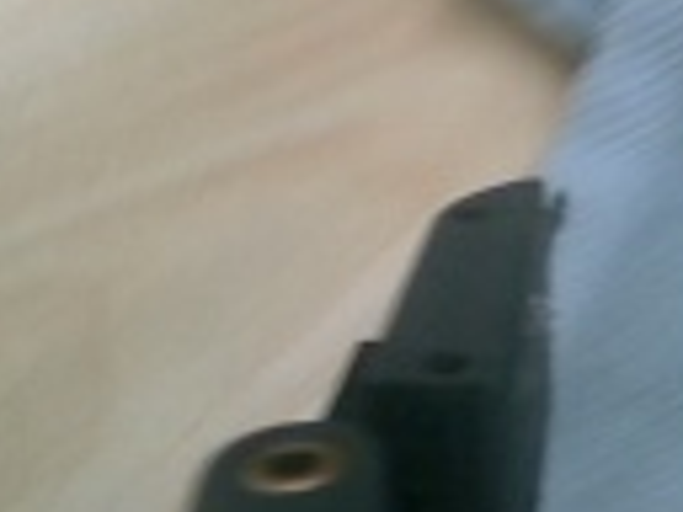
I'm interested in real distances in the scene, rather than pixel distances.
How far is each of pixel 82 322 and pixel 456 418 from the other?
0.11 m

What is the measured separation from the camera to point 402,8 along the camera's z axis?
217 millimetres

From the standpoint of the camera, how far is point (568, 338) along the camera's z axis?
17.2 cm

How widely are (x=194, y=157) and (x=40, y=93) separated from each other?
26 mm

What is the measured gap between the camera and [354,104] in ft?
0.66

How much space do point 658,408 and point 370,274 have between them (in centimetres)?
4.9

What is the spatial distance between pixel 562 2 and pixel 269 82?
5.7 cm

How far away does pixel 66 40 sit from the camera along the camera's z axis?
7.96 inches

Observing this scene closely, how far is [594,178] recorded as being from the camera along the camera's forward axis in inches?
7.38

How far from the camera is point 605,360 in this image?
0.561 feet

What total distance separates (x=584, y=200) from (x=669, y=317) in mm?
24

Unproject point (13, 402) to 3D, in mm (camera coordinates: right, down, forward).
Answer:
(-41, 19, 166)

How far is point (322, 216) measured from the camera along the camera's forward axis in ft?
0.62

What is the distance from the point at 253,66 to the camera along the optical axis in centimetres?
20.4

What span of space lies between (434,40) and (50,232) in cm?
7.5

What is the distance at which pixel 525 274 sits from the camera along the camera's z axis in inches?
3.42

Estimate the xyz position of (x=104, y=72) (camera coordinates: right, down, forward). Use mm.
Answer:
(-37, -30, 199)

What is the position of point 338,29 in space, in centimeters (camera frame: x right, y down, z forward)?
(0.0, -4.1, 21.2)

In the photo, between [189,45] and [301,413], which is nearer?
[301,413]
